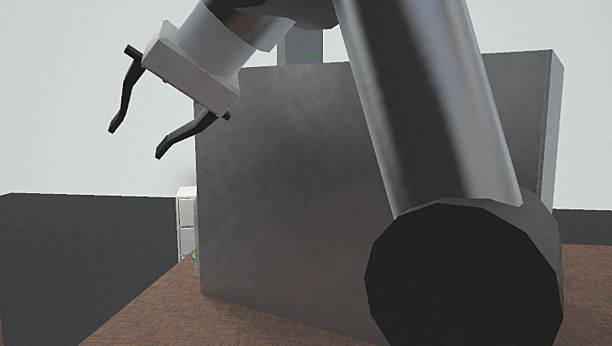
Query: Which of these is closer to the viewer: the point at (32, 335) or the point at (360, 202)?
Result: point at (360, 202)
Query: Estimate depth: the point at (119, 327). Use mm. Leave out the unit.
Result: 550
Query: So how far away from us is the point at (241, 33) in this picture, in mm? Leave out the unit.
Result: 367
